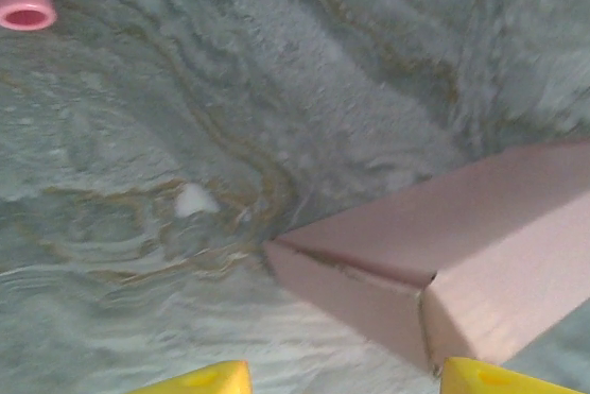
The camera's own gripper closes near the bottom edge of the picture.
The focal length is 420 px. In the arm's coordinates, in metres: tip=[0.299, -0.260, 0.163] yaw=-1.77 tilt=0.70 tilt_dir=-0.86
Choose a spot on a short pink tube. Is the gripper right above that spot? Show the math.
Short pink tube: pixel (22, 6)
Where the gripper would land: (219, 312)
Error right in the image ≈ -0.086 m
Error up in the image ≈ 0.129 m
Image right, in the arm's axes = (cos(yaw), sin(yaw)) = (cos(-1.77), sin(-1.77)) = (-0.198, -0.980)
Image up, in the arm's axes = (-sin(yaw), cos(yaw)) = (0.980, -0.198)
Move = error right × image right + error up × image up = -0.086 × (-0.198, -0.980) + 0.129 × (0.980, -0.198) = (0.143, 0.059) m
New position = tip + move = (0.299, -0.260) + (0.143, 0.059) = (0.442, -0.201) m
Length of the move = √(0.143² + 0.059²) = 0.155 m
Lined up (within 0.02 m)? 0.155 ≥ 0.02, so no
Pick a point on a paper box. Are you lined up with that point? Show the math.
Paper box: pixel (462, 264)
Where the gripper would land: (219, 312)
Error right in the image ≈ 0.048 m
Error up in the image ≈ 0.026 m
Image right, in the arm's axes = (cos(yaw), sin(yaw)) = (cos(-1.77), sin(-1.77)) = (-0.198, -0.980)
Image up, in the arm's axes = (-sin(yaw), cos(yaw)) = (0.980, -0.198)
Move = error right × image right + error up × image up = 0.048 × (-0.198, -0.980) + 0.026 × (0.980, -0.198) = (0.016, -0.052) m
New position = tip + move = (0.299, -0.260) + (0.016, -0.052) = (0.315, -0.312) m
Length of the move = √(0.016² + (-0.052)²) = 0.054 m
Lined up (within 0.02 m)? 0.054 ≥ 0.02, so no
